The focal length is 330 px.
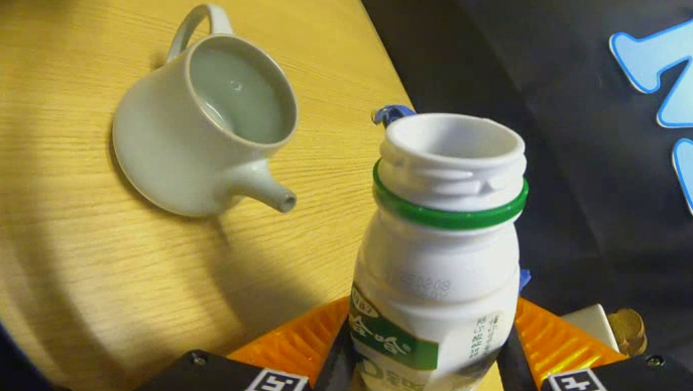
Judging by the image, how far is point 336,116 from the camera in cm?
35.5

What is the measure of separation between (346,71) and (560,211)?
42.2cm

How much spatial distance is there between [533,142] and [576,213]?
15.4 cm

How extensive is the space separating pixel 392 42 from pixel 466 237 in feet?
2.048

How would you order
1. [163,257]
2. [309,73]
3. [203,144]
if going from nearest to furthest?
[203,144] → [163,257] → [309,73]

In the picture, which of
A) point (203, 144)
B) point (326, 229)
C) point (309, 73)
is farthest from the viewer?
point (309, 73)

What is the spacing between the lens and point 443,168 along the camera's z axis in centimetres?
6.8

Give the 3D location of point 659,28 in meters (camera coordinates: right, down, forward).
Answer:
(0.490, -0.303, 0.257)

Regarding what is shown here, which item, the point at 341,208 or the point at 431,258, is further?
the point at 341,208

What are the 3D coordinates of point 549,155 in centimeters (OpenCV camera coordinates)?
(32.0, -6.8, 43.1)

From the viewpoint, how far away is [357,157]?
13.82 inches

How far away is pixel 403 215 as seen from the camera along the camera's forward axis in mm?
77

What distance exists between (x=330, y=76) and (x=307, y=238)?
0.844 feet

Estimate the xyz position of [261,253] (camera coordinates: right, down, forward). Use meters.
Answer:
(-0.053, 0.040, 0.191)

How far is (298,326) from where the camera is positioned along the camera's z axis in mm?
120

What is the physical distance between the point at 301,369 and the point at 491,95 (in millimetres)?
529

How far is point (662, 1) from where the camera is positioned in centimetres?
23.4

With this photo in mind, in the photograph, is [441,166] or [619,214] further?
[619,214]

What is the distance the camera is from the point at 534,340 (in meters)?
0.091

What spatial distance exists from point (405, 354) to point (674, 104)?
55.6 cm

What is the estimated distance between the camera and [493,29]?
444 millimetres

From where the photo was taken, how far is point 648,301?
348mm

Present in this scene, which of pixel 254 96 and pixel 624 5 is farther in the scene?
pixel 624 5
